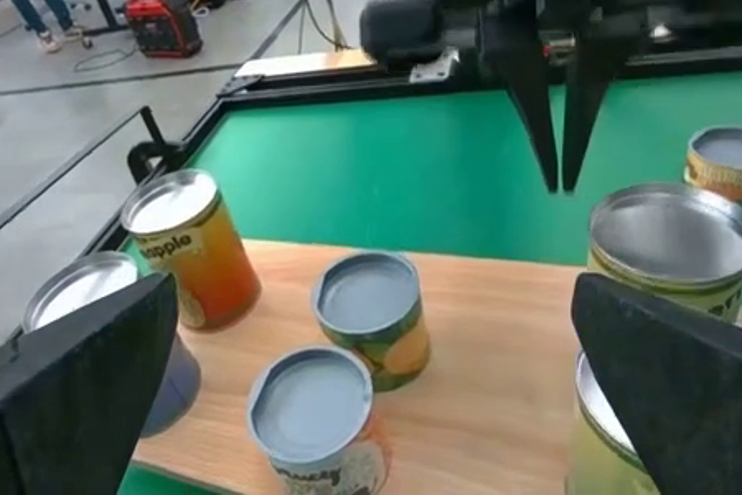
Q: What is the lateral distance, with direction, from the gripper tips to the green-and-yellow can at pixel [675, 236]? (Unit: inches)
A: Right by 5.7 inches
Q: Is the green can at pixel [366, 291] positioned less than 20 inches from the arm's fingertips?
A: Yes
Q: Moving forward 7.1 inches along where it's aimed, does the hand stay short of the green-and-yellow can at pixel [675, 236]?
A: No
